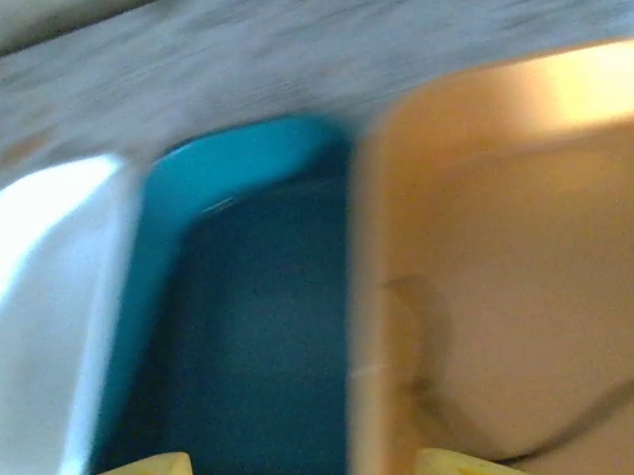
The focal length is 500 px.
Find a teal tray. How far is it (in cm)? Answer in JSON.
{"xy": [243, 350], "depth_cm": 32.5}
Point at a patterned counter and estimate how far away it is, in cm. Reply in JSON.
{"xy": [269, 55], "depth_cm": 41.2}
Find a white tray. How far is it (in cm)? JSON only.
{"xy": [13, 325], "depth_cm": 41.1}
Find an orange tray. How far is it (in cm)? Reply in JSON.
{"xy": [524, 273], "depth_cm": 27.0}
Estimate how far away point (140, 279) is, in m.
0.32
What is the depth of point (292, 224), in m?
0.34
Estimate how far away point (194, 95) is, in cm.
43.3
